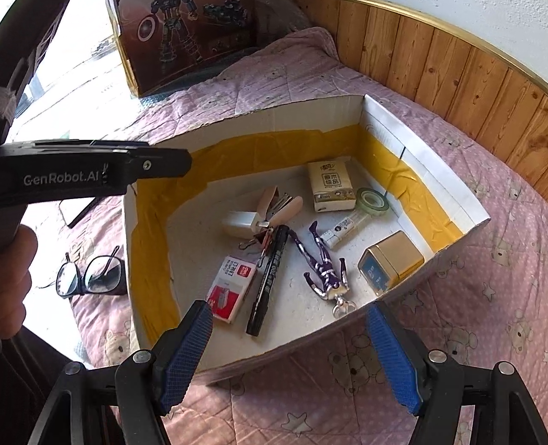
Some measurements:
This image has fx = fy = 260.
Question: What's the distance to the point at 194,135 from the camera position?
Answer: Around 0.259 m

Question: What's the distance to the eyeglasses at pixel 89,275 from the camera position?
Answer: Around 0.282 m

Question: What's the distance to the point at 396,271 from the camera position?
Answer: Around 0.235 m

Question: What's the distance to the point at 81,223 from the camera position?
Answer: Around 0.347 m

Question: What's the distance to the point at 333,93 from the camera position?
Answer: Around 0.526 m

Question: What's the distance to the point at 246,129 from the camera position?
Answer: Around 0.280 m

